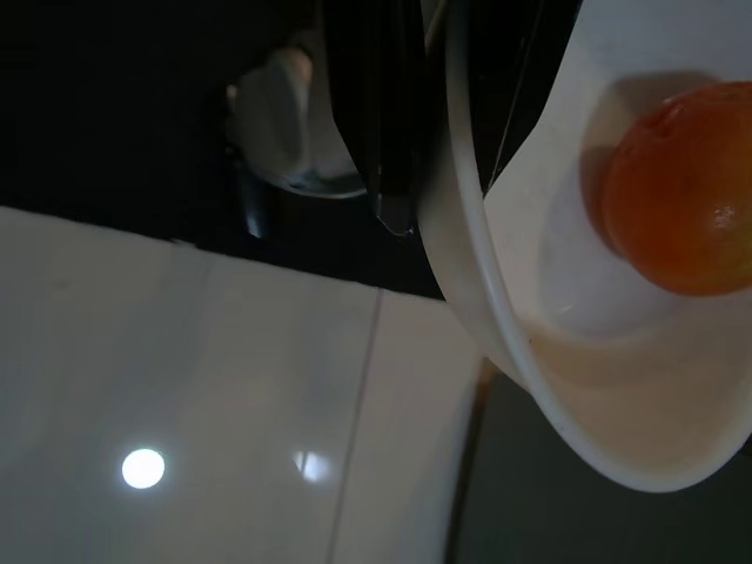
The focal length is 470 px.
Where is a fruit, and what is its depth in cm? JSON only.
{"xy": [682, 194], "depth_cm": 11.7}
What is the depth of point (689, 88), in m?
0.14
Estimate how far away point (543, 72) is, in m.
0.07
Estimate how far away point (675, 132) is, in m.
0.12
